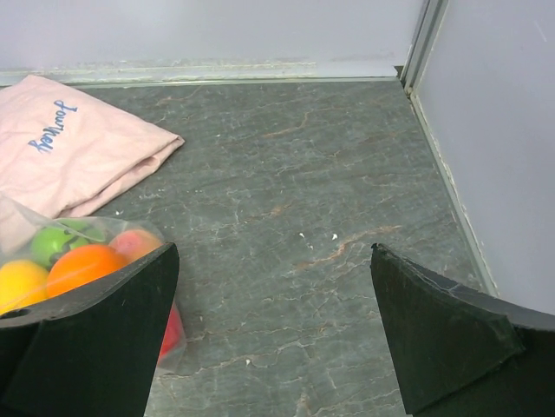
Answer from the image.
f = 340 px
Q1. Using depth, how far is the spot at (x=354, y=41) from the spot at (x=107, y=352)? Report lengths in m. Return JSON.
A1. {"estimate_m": 0.748}

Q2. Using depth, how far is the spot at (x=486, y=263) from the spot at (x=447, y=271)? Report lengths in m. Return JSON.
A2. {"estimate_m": 0.059}

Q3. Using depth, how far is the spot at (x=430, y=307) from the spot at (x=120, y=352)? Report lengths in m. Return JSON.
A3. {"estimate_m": 0.087}

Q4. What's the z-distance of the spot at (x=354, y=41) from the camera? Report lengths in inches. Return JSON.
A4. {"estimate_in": 27.4}

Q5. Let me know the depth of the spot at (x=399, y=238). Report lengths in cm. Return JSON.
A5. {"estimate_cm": 48.6}

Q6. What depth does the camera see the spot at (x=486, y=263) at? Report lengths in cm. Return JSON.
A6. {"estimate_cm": 46.0}

